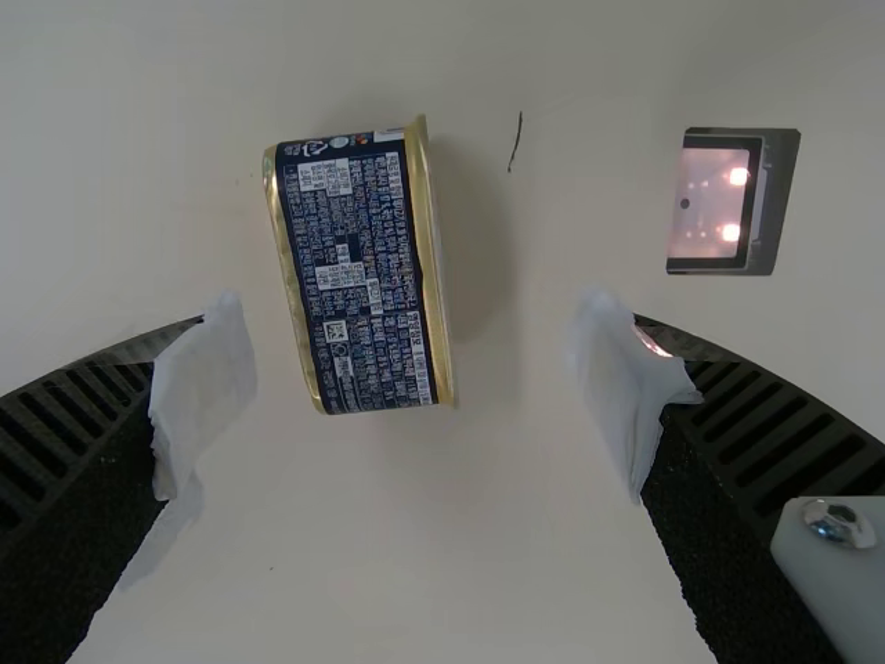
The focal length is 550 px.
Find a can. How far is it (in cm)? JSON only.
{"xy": [349, 194], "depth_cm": 16.2}
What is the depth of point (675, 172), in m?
0.224
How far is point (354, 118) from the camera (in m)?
0.207
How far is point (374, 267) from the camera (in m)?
0.168
